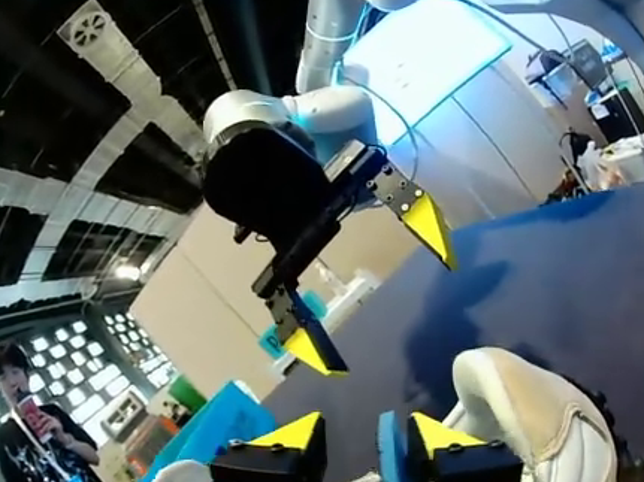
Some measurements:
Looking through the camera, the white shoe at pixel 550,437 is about 6 cm away.
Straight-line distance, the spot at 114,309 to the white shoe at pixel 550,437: 875 cm.
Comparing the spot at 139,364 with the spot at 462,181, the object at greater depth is the spot at 139,364.
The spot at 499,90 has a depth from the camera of 215 cm.
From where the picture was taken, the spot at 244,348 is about 235 cm away.
